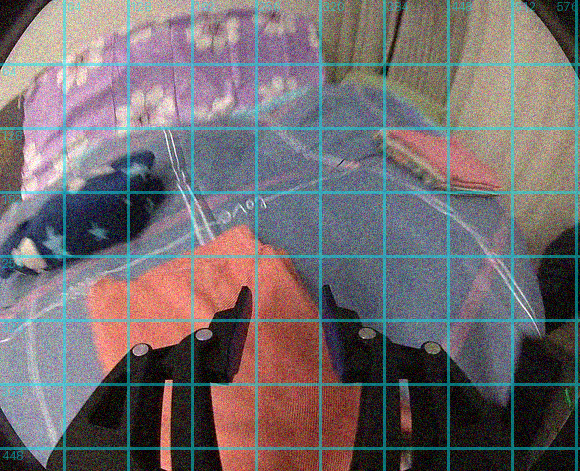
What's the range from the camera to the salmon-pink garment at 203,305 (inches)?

Estimated at 6.9 in.

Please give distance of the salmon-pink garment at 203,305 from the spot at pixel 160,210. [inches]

Approximately 7.5 in.

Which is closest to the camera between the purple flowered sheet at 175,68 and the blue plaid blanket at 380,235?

I'd say the blue plaid blanket.

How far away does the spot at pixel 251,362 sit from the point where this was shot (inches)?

The depth is 5.9 in.

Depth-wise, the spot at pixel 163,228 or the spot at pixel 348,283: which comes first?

Pretty sure it's the spot at pixel 348,283.

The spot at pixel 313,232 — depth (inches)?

About 9.9 in from the camera.

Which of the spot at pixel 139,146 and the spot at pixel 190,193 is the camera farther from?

the spot at pixel 139,146

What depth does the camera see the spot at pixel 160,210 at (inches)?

Roughly 11.5 in.

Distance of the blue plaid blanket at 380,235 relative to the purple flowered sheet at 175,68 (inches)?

My estimate is 35.7 in.

